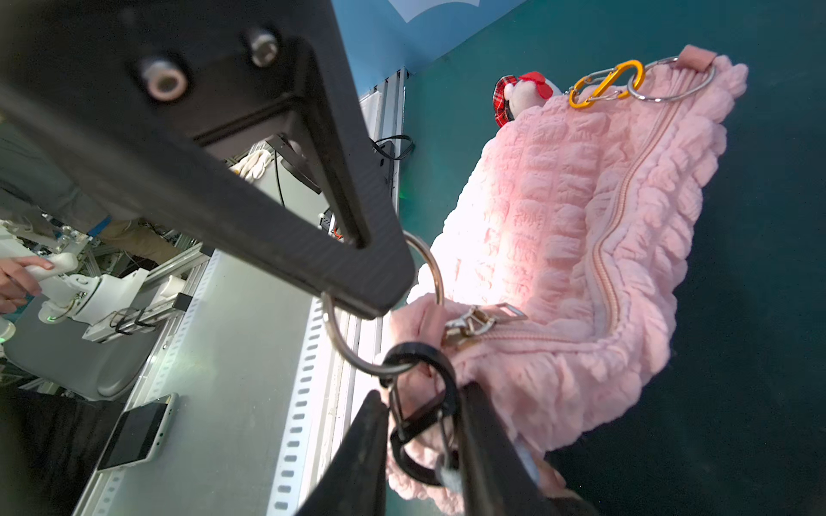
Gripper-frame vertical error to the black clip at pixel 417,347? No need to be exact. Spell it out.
Three centimetres up.
